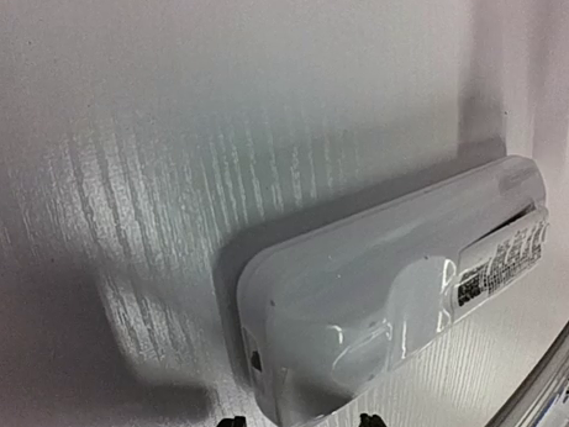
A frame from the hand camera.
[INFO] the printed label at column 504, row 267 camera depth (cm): 12.0
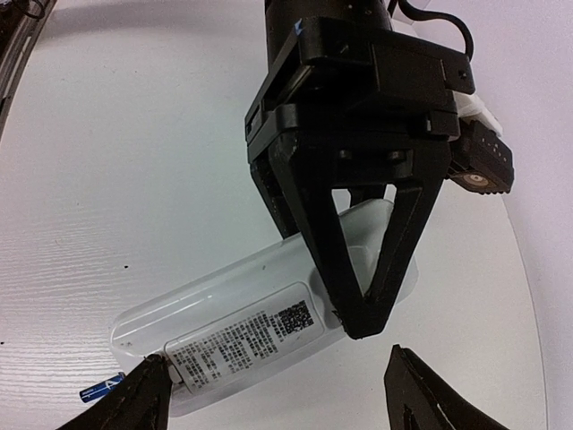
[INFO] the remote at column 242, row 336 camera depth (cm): 10.3
